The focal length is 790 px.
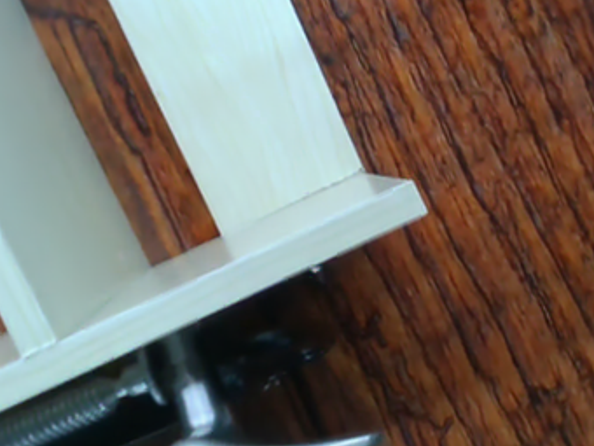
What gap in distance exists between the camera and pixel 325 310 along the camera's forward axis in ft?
1.385

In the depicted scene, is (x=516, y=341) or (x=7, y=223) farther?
(x=516, y=341)

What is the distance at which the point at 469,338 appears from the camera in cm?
42.5

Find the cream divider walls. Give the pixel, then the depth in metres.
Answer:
(226, 83), 0.404 metres

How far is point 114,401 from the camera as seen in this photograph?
29.3 centimetres

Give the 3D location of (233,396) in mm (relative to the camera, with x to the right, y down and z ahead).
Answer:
(-23, 63, 291)

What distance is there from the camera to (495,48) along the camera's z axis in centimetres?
41.4

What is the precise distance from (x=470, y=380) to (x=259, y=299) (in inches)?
4.90

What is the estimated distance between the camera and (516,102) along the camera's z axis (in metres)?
0.416

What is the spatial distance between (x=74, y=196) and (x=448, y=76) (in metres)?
0.199

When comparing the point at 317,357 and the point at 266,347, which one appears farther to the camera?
the point at 317,357

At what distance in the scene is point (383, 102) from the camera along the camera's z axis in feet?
1.361

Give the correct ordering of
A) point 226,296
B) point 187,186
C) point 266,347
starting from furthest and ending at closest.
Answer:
point 187,186 → point 266,347 → point 226,296

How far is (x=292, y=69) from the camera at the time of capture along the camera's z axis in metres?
0.407

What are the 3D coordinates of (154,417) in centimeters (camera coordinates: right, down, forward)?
(-5.6, 7.7, 31.9)

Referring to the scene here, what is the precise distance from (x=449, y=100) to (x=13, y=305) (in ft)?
0.829

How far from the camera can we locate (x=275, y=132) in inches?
16.01

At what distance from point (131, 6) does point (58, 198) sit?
5.02 inches
